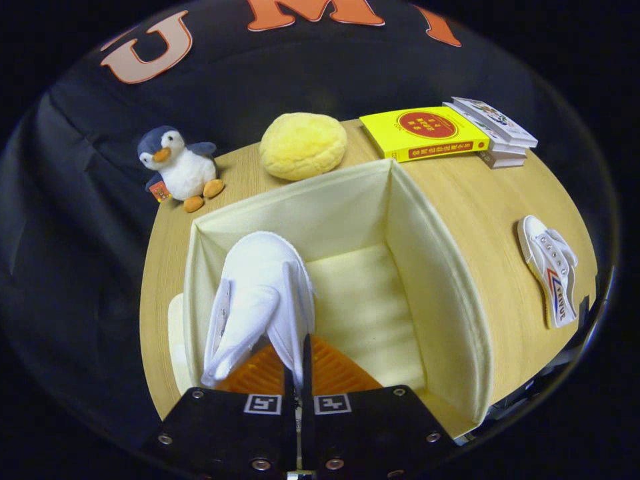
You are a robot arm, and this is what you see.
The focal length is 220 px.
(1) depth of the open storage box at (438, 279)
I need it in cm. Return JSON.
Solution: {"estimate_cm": 14.9}
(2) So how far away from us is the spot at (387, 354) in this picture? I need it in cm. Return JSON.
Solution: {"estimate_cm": 22.9}
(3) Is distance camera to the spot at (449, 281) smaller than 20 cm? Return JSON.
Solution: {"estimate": true}
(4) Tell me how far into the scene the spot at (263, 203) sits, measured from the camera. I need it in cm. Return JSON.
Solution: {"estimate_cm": 18.3}
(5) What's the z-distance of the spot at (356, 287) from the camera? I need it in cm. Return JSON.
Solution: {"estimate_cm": 28.0}
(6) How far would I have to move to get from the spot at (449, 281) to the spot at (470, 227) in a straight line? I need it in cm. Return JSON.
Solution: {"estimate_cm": 24.1}
